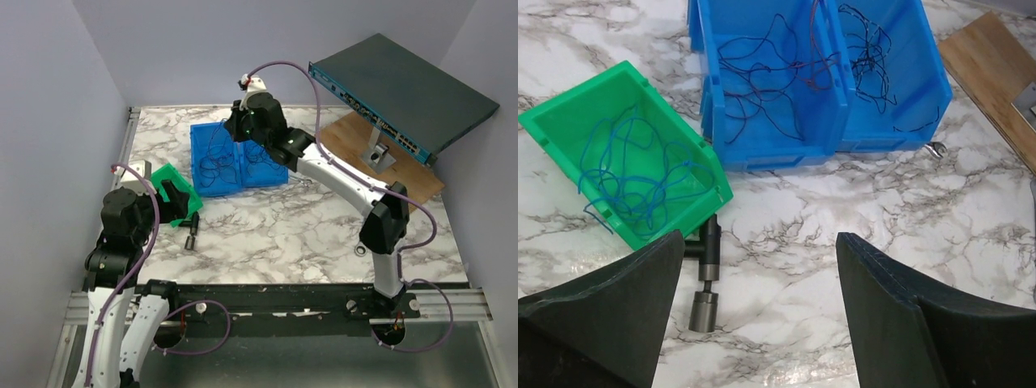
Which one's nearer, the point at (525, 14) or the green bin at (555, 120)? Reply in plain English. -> The green bin at (555, 120), it seems.
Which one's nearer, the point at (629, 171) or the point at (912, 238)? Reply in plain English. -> The point at (629, 171), it seems.
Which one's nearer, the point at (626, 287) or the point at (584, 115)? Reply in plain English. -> The point at (626, 287), it seems.
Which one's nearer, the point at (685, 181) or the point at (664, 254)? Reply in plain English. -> The point at (664, 254), it seems.
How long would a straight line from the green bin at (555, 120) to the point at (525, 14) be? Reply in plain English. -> The distance is about 0.204m.
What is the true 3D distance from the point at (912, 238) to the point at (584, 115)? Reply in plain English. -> I get 0.446m.
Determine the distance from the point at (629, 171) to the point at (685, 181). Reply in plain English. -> Estimated: 0.065m.
